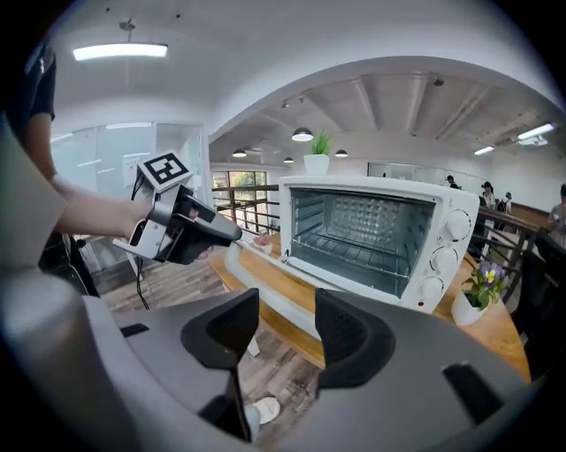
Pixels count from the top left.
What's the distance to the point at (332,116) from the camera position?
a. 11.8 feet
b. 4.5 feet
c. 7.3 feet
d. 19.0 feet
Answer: a. 11.8 feet
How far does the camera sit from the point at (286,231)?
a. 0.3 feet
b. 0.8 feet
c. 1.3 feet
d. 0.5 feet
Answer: c. 1.3 feet
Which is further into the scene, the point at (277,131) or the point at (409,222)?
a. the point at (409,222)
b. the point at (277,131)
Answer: b. the point at (277,131)
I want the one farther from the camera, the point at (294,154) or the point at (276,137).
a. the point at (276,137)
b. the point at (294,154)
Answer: b. the point at (294,154)
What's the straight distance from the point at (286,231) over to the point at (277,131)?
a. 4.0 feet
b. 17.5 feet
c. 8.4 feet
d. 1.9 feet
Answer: b. 17.5 feet
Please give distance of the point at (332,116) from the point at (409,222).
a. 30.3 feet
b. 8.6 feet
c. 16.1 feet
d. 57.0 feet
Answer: c. 16.1 feet
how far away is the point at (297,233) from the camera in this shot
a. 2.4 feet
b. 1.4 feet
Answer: b. 1.4 feet
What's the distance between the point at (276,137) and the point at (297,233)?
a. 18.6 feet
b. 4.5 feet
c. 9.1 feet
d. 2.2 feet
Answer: a. 18.6 feet
